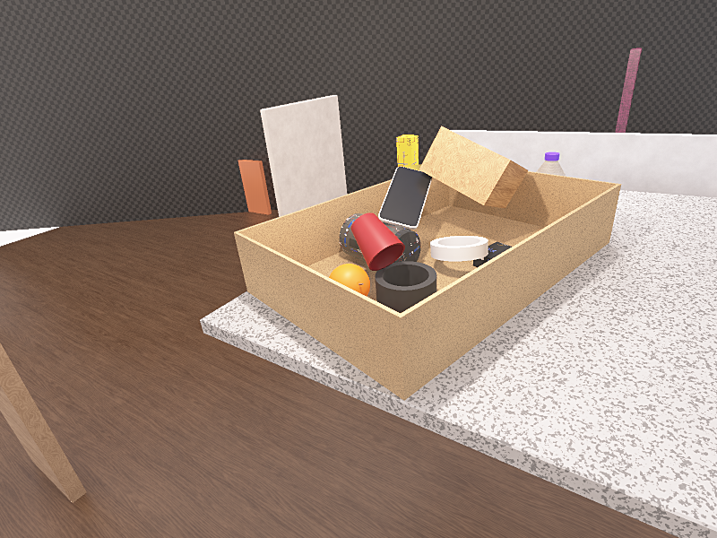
Check whether the spot at pixel (495,439) lies at a greater depth than the cup located at (376,241). Yes or no? -> no
Is the phone located at (405,198) farther from the camera than the spot at pixel (501,533), or is it the other way around? -> the spot at pixel (501,533)
From the camera's point of view, is the spot at pixel (523,199) more than 190 cm away? Yes or no? -> no
the depth at the spot at pixel (359,533)? -> 128.3 cm
Please report how much more distance separates the camera from the spot at pixel (153,535) than from the spot at pixel (521,308). -> 67.6 cm
What distance separates the bin located at (472,169) from the spot at pixel (495,439)? -> 49.3 cm
Find out if the bin located at (472,169) is farther than 60 cm from the camera
Yes or no? -> yes
From the camera, how far is the spot at pixel (468,265)? -> 79.8 cm
